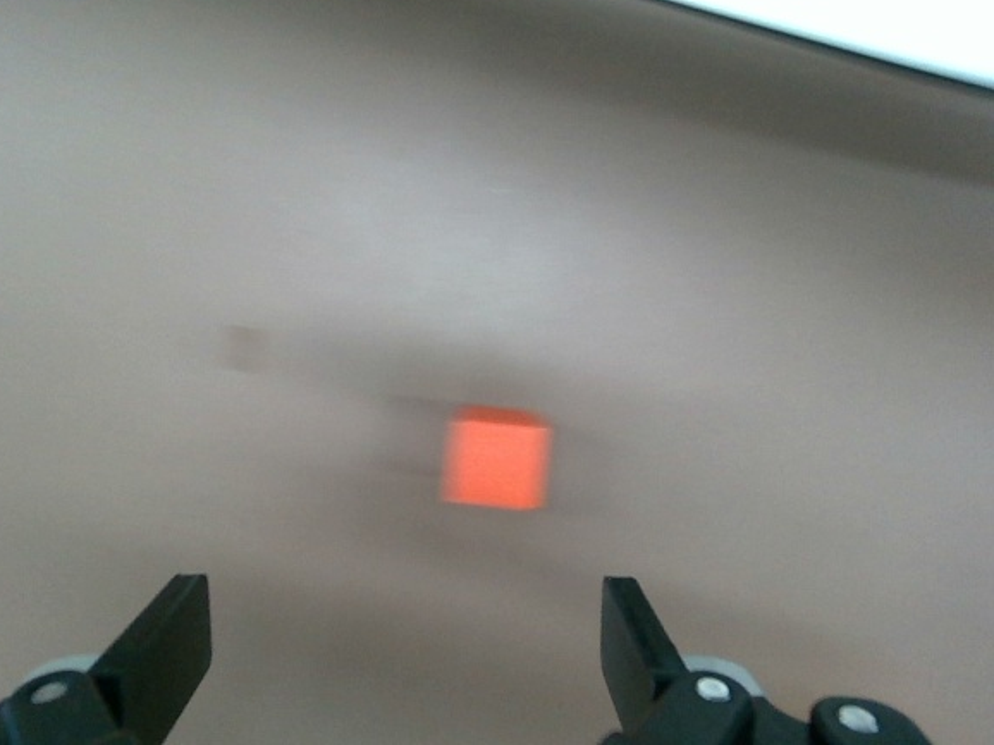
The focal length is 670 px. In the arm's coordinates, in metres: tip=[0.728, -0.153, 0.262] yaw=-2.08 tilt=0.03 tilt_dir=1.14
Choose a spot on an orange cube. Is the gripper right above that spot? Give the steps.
Orange cube: at (499, 448)
Going straight down, the gripper lands at: (447, 397)
Offset right in the image ≈ 0.031 m
Offset up in the image ≈ -0.022 m
Image right, in the arm's axes = (cos(yaw), sin(yaw)) = (cos(-2.08), sin(-2.08)) = (-0.487, -0.873)
Image up, in the arm's axes = (-sin(yaw), cos(yaw)) = (0.873, -0.487)
Move = offset right × image right + offset up × image up = 0.031 × (-0.487, -0.873) + (-0.022) × (0.873, -0.487) = (-0.034, -0.016) m
Goal = tip + move = (0.728, -0.153) + (-0.034, -0.016) = (0.694, -0.169) m
Length of the move = √((-0.034)² + (-0.016)²) = 0.038 m
Lined up (within 0.02 m)? 0.038 ≥ 0.02, so no
